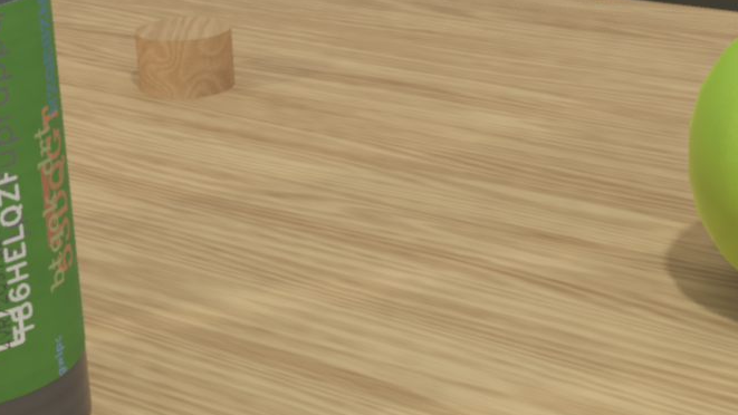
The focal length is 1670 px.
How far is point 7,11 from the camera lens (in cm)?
29.9

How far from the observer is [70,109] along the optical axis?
0.551 metres

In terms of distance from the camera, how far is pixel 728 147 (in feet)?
1.168

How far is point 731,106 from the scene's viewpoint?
1.172 feet

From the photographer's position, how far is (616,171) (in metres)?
0.474

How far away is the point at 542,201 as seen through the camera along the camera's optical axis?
1.487 ft

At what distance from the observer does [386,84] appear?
56.5 cm

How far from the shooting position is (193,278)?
1.349ft

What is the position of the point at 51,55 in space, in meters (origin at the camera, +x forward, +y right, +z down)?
(0.316, -0.060, -0.029)

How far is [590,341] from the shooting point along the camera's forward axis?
369 mm
